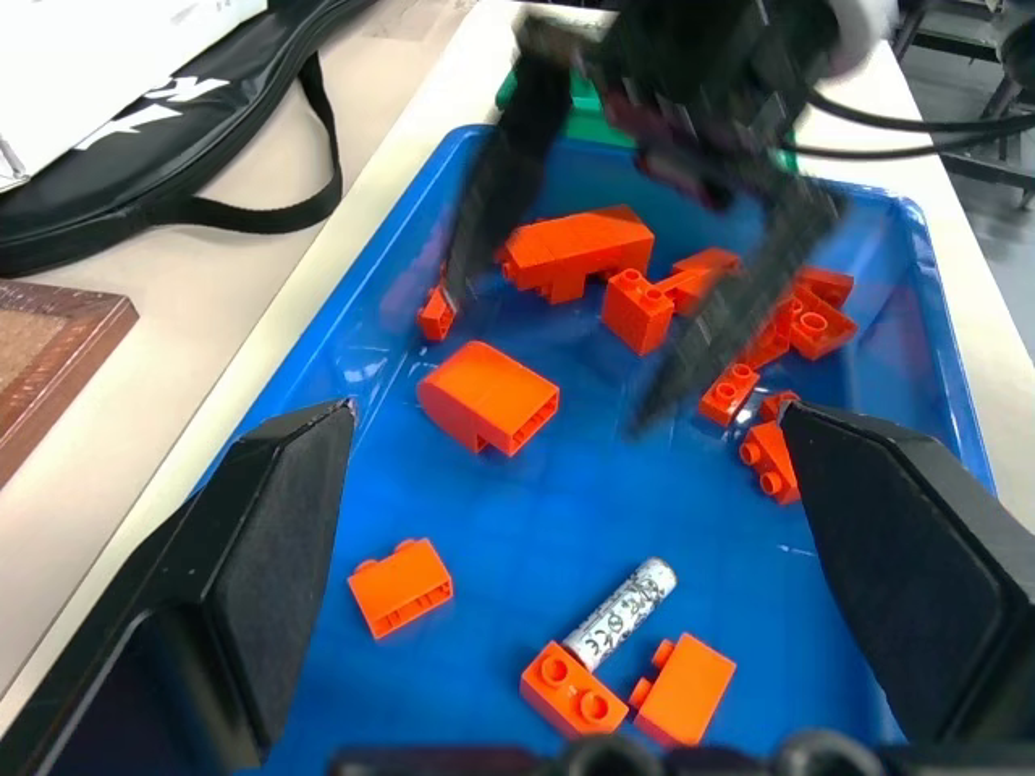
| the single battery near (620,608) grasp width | 0.012 m. |
